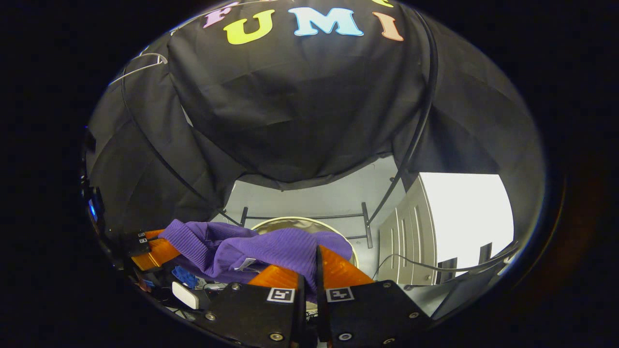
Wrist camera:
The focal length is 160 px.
I want to know how far the spot at pixel [286, 171] is from the spot at pixel [432, 150]. (in millimeters)
Approximately 1065 millimetres
Determine whether the spot at pixel [432, 150] is positioned farther from the camera than the spot at pixel [214, 104].
Yes
At what distance from the camera does the spot at pixel [251, 140] appear (millimeters)?
Approximately 865 millimetres
